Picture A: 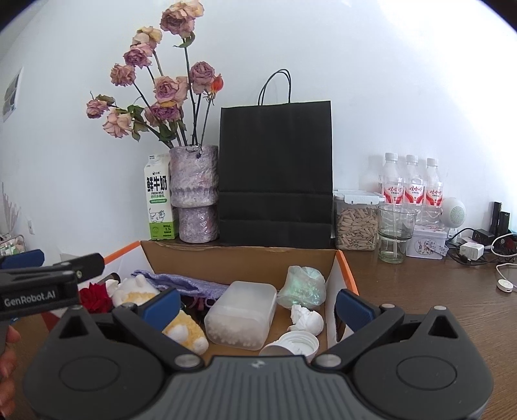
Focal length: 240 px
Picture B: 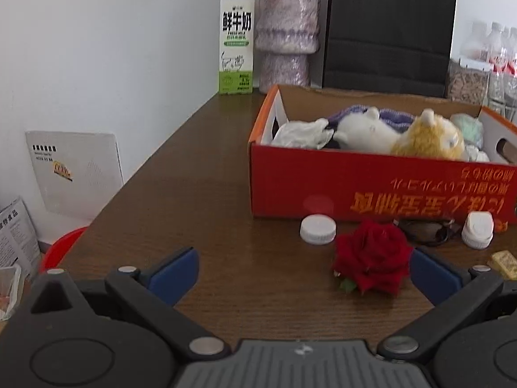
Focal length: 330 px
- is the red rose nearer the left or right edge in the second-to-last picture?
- left
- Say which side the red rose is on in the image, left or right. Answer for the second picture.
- right
